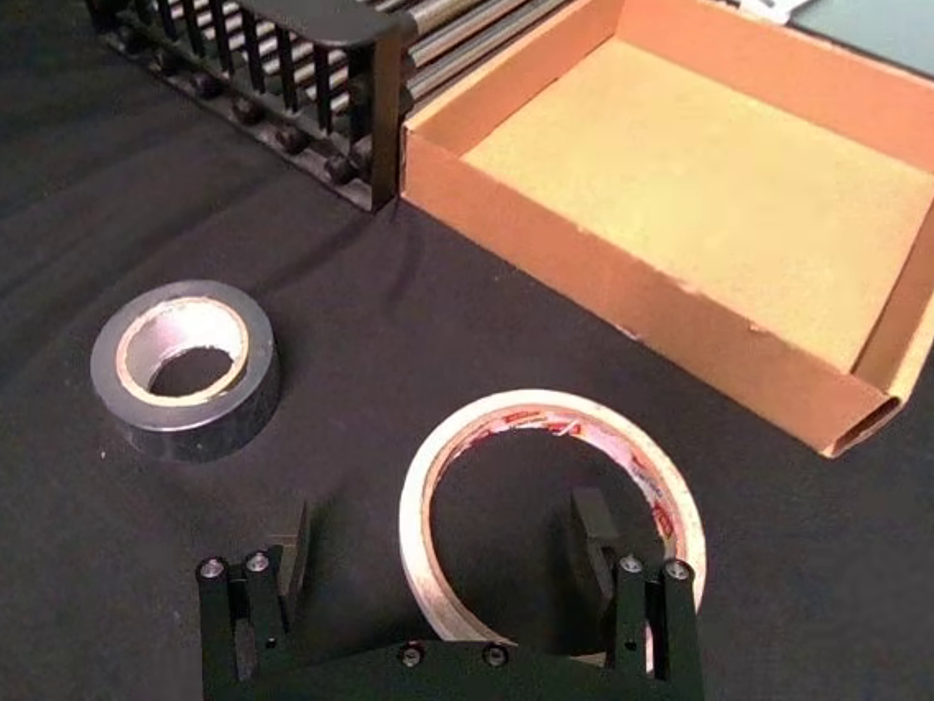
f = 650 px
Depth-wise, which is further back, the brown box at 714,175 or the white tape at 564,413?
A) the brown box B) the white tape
A)
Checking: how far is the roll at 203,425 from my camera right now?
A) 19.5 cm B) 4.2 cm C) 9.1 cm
A)
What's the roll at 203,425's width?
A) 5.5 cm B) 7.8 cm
A)
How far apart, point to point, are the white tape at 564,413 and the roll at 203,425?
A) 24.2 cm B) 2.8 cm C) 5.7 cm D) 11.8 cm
D)
